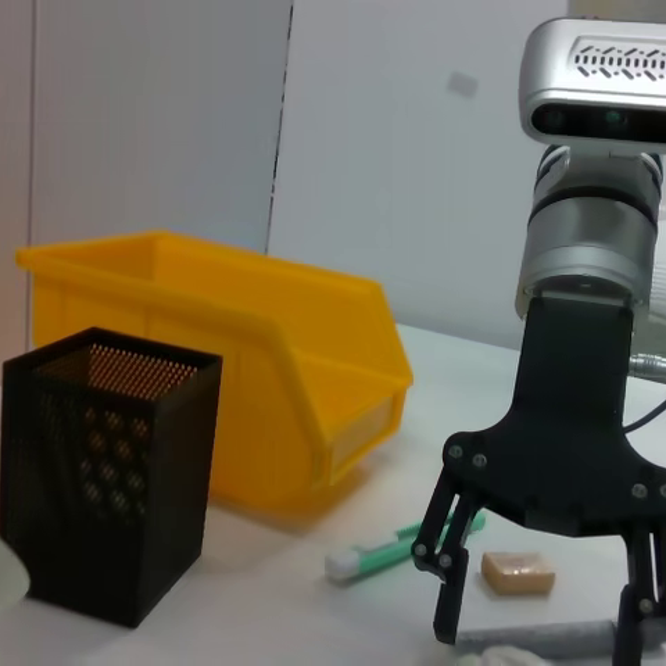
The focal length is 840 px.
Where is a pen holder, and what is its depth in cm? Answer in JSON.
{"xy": [110, 412], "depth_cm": 34.9}
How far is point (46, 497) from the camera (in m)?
0.368
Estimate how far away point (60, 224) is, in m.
0.649
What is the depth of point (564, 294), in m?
0.355
